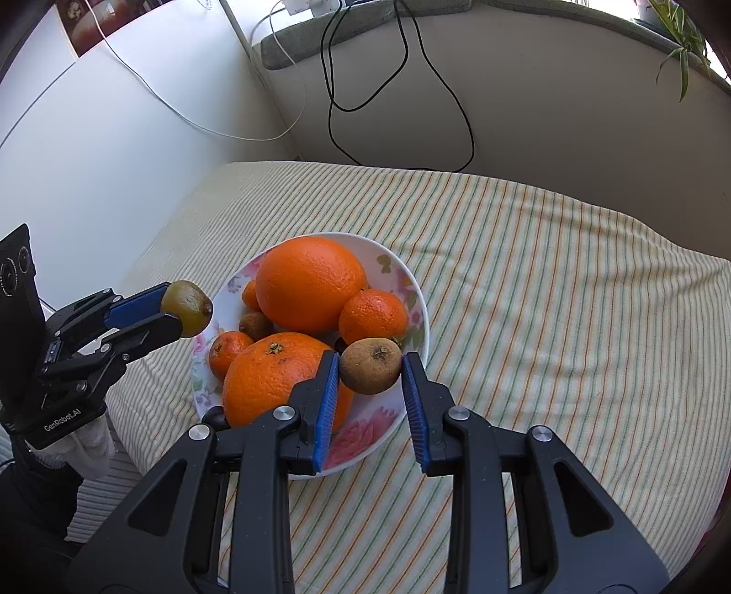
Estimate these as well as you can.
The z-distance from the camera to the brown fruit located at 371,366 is 0.110m.
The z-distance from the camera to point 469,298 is 0.188m.
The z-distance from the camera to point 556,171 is 0.341m.
